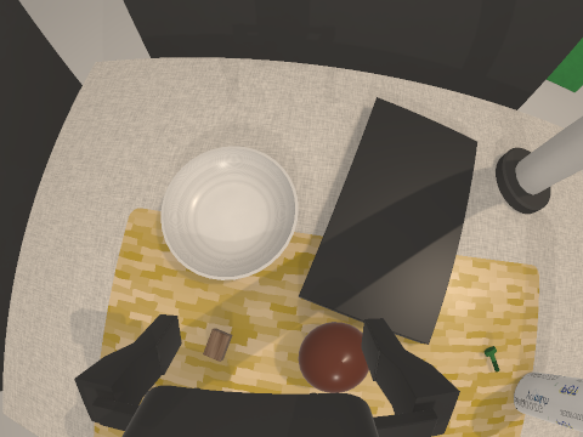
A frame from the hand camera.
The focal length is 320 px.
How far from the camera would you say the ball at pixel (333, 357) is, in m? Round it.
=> 0.24
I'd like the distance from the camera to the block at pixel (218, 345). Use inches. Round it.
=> 11
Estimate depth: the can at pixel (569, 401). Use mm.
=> 188
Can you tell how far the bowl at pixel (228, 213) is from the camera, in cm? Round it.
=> 34
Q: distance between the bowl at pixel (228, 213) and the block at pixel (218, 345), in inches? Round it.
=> 5
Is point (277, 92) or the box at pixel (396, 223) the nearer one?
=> box at pixel (396, 223)
